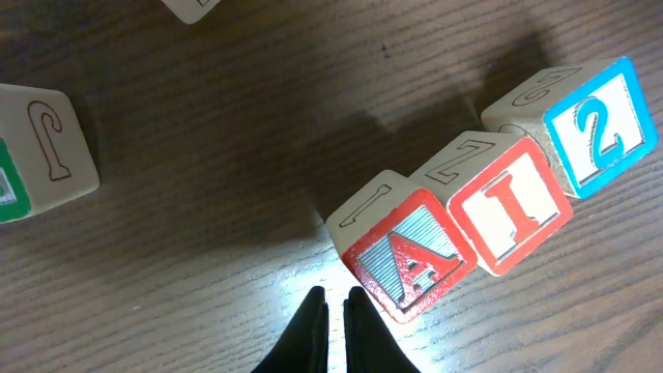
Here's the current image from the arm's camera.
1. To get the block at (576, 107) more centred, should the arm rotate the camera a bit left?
no
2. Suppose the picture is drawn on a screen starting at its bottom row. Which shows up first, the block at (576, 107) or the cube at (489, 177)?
the cube
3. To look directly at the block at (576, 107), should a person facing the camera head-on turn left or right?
left
